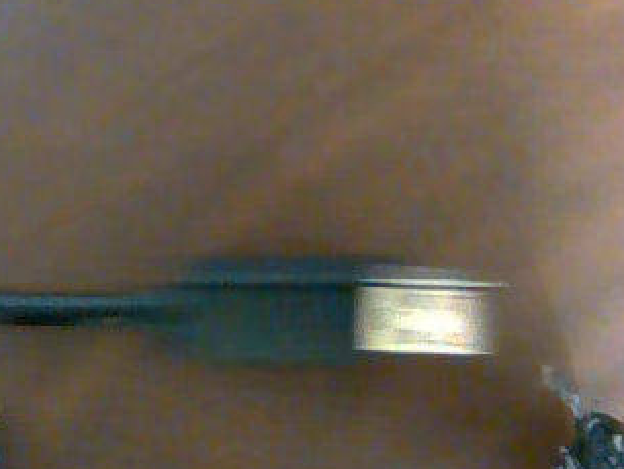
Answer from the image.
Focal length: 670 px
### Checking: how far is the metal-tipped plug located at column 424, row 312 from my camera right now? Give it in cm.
9.9 cm

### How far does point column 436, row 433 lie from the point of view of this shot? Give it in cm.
9.9 cm

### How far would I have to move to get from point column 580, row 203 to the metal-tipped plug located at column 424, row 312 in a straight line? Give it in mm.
28 mm

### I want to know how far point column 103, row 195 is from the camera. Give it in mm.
95 mm

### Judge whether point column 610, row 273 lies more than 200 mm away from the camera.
nope

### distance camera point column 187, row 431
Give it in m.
0.096 m

